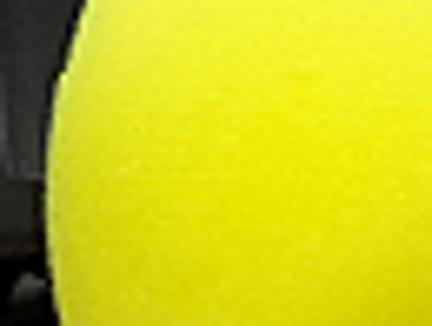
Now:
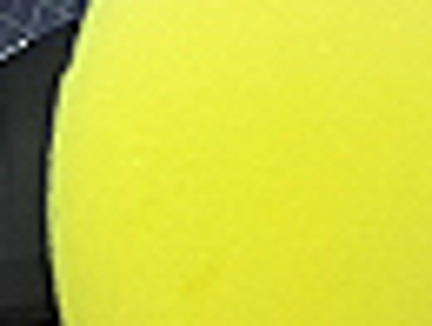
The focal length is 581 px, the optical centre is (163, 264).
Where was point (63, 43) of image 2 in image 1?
out of view
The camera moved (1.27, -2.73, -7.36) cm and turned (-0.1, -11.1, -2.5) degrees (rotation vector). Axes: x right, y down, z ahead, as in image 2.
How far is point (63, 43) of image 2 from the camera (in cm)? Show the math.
Same point in image 1: out of view, so can't triangulate
Depth by eye ≈ 58.7 cm
